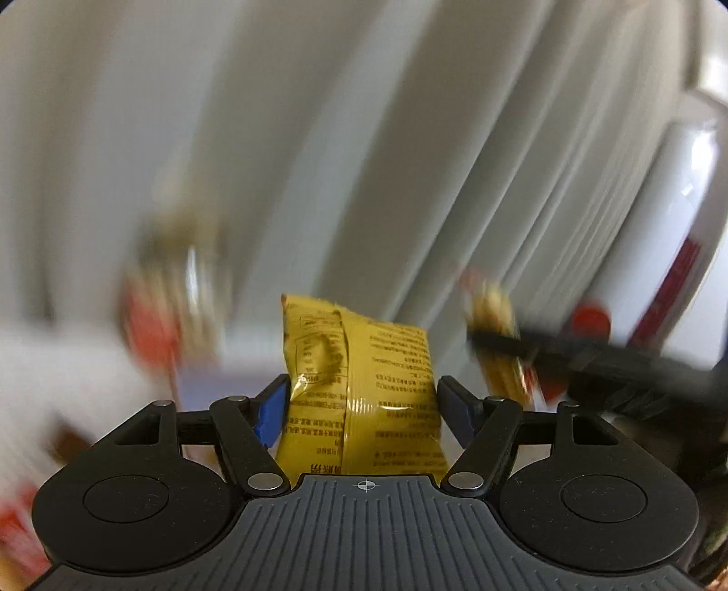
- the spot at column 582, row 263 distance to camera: 85.0 centimeters
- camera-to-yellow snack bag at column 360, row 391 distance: 12.3 centimeters
